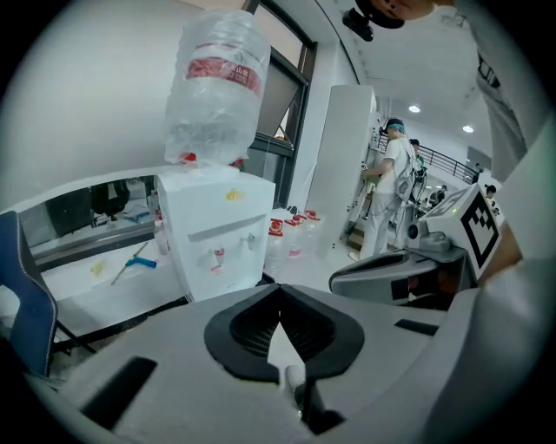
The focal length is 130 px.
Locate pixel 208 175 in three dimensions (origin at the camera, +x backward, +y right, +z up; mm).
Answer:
(-261, -151, 97)

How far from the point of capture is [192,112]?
0.641 feet

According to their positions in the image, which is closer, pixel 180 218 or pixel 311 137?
pixel 180 218

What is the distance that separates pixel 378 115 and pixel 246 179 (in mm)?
2115

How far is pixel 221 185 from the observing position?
25.8 centimetres

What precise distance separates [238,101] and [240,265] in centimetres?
50.8

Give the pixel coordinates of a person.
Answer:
[387, 195]

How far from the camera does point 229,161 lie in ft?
1.123

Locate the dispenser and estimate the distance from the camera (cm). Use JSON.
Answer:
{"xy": [217, 238], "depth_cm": 34.4}

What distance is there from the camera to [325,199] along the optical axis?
1.266 meters

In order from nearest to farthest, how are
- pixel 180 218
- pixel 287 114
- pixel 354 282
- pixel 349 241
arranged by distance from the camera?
pixel 354 282 < pixel 180 218 < pixel 287 114 < pixel 349 241

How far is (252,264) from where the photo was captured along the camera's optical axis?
520 mm

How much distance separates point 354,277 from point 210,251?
35.0 centimetres

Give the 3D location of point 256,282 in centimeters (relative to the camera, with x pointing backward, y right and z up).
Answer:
(-55.2, -9.4, -28.5)

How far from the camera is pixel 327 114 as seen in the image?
102.7 cm

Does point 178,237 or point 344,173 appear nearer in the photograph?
point 178,237

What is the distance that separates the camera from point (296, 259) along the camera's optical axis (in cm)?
120.9

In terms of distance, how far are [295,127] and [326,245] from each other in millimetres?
1329

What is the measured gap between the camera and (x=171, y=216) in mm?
201
